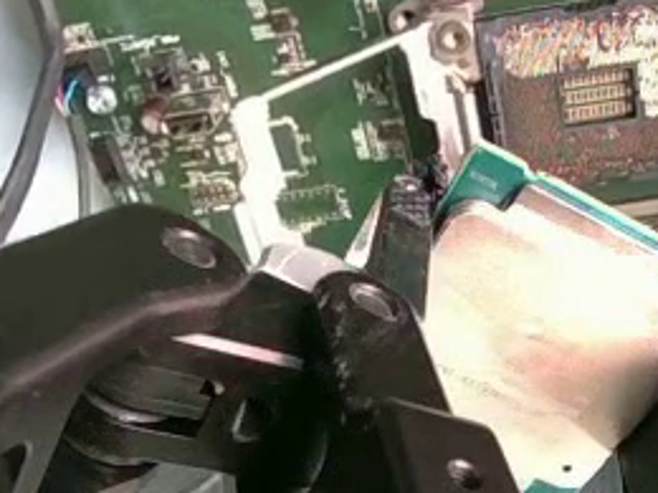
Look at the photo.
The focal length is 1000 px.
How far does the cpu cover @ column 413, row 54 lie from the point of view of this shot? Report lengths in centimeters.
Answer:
Around 26 centimetres.
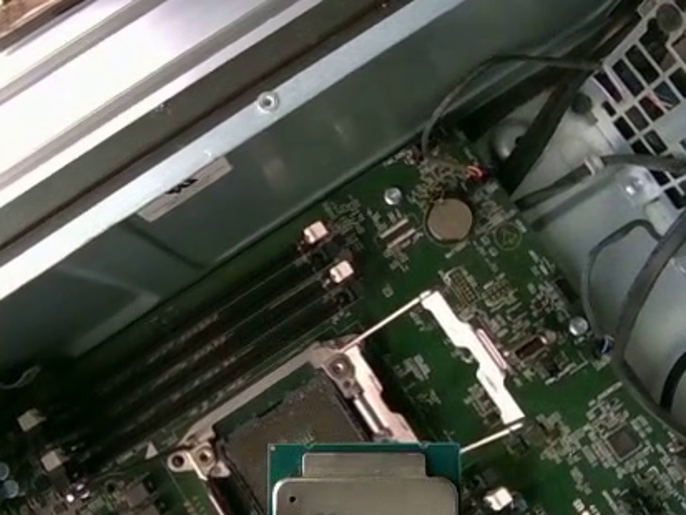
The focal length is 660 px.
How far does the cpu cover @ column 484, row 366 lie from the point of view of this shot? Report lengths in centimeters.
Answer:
Around 29 centimetres.
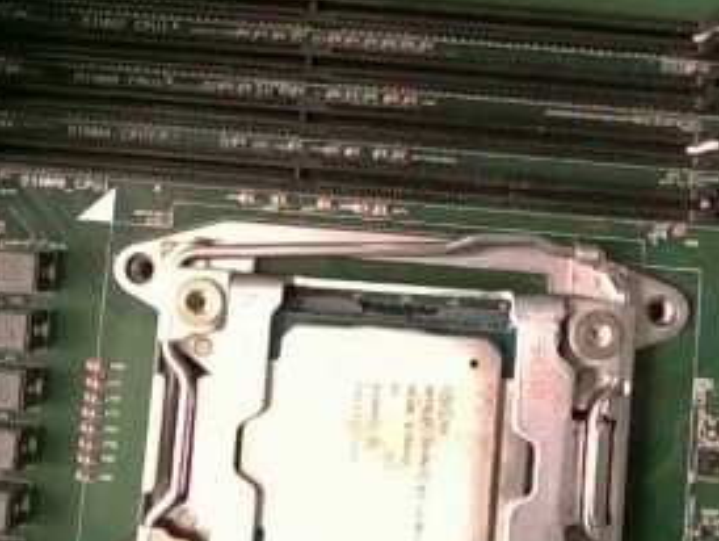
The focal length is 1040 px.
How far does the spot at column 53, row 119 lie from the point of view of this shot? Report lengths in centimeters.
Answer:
Around 19 centimetres.
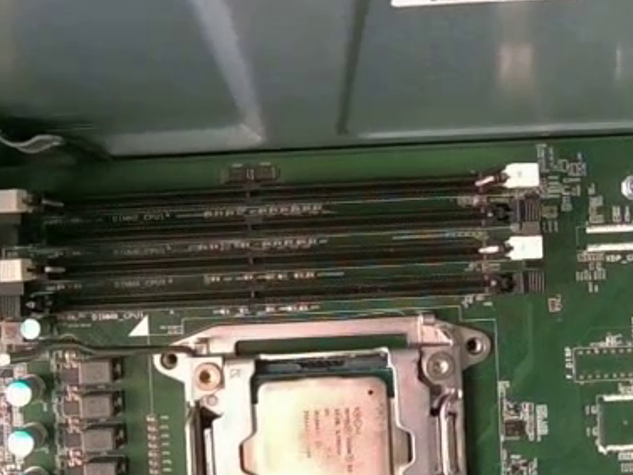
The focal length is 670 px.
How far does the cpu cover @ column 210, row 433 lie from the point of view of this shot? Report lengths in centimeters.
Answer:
Around 20 centimetres.
